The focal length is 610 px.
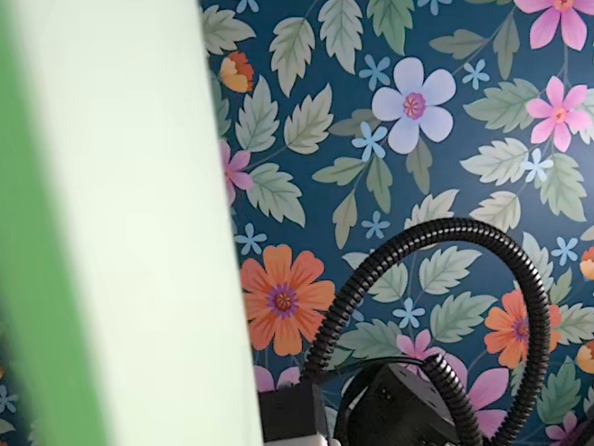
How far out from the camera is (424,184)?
2.234 feet

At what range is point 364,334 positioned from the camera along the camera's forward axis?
68.9cm

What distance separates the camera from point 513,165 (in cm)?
68.6

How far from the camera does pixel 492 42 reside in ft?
2.219

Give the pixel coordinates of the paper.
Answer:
(108, 250)

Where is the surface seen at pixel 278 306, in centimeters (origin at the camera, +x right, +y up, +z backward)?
(-2.4, -9.0, -68.2)

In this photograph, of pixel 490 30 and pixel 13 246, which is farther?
pixel 490 30

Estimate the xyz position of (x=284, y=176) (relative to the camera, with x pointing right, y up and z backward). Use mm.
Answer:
(-16, 43, -675)

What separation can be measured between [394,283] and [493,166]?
0.158 meters

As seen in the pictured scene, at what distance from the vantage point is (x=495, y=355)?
0.700 metres

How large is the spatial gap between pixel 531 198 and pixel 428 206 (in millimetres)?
114

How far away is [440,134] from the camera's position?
67.9cm

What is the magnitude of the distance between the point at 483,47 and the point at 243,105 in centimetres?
25.6

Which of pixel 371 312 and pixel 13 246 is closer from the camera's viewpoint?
pixel 13 246

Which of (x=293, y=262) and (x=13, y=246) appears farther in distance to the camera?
(x=293, y=262)

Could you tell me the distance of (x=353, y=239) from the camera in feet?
2.234

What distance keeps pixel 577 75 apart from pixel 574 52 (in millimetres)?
22

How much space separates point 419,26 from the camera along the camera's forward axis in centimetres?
67.1
